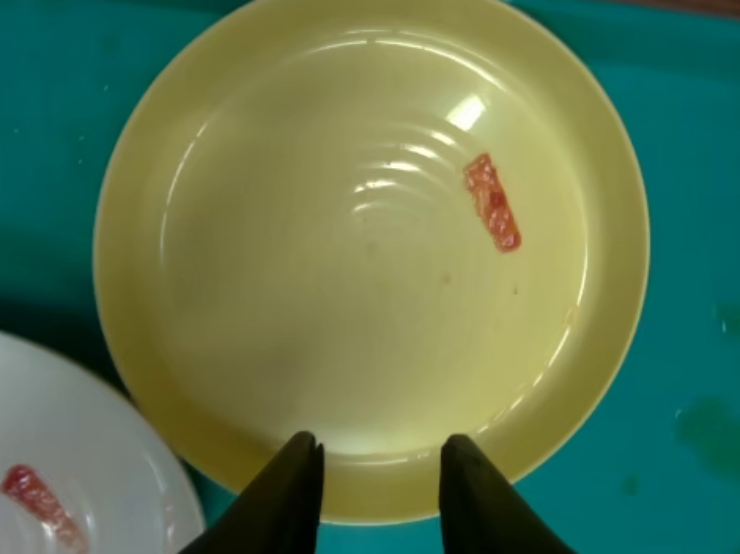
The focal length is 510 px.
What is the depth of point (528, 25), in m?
0.162
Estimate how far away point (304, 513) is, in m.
0.080
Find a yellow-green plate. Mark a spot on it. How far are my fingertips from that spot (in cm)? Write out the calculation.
Where the fingertips would meet: pixel (377, 457), depth ≈ 9.5 cm
Yellow-green plate: pixel (348, 276), depth ≈ 19.3 cm
Ahead = object depth − fingertip depth = 19.3 − 9.5 = 9.8 cm
Right of the fingertips ≈ -1.2 cm
Down from the fingertips ≈ -3.4 cm
Total distance = √(ahead² + right² + down²) = √(9.8² + (-1.2)² + (-3.4)²) = 10.4 cm
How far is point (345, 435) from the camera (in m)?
0.205
